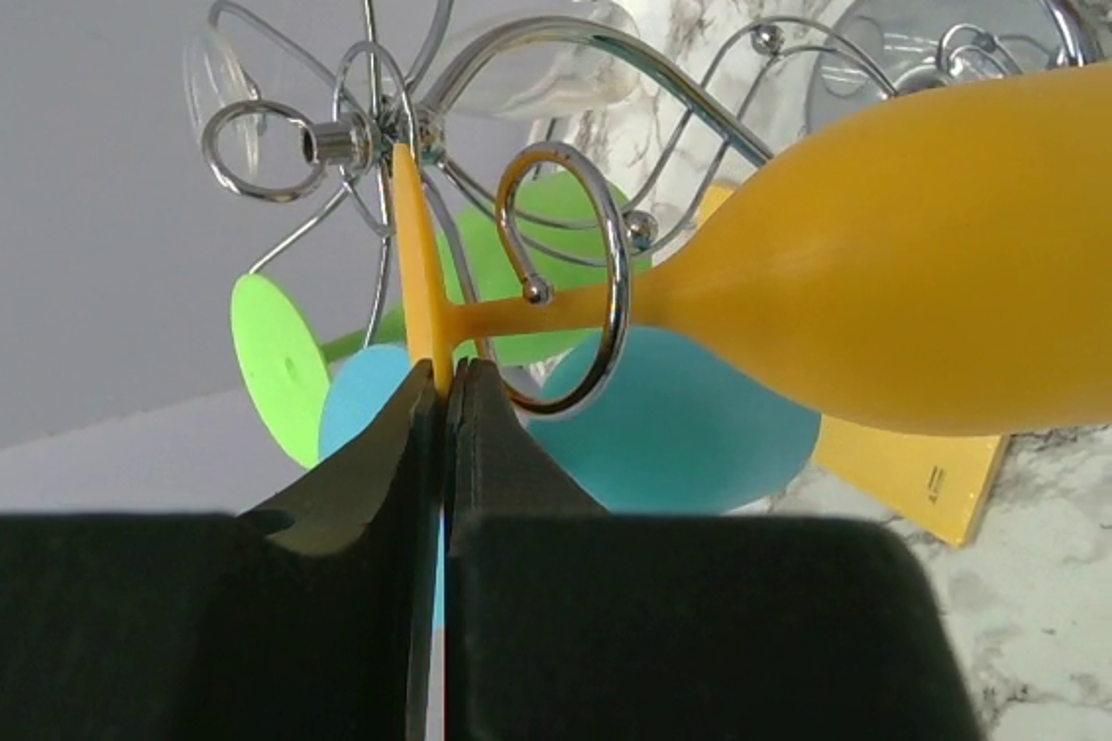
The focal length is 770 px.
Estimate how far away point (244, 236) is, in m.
0.622
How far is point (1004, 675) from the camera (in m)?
0.413
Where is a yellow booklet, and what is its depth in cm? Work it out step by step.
Position in the image: (936, 480)
Endpoints: (835, 474), (989, 492)
Apparent size = sqrt((989 - 835)^2 + (492 - 474)^2) = 155 px
Real size ≈ 8.4 cm
Distance from the camera = focal length * real size / apparent size = 770 * 8.4 / 155 = 41.7 cm
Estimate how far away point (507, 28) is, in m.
0.258
